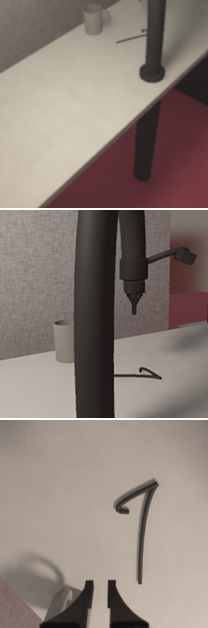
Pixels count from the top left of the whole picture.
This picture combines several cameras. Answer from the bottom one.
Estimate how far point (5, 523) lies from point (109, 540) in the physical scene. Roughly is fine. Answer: It's about 153 mm.
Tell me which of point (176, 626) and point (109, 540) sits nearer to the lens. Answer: Point (109, 540) sits closer.
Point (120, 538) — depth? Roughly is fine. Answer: Around 276 mm.
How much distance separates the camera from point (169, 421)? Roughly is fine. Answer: Close to 208 mm.
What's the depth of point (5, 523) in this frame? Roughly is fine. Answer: 278 mm or so.
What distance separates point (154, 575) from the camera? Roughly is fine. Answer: I'd say 301 mm.
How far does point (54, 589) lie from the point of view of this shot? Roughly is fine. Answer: Depth: 327 mm.
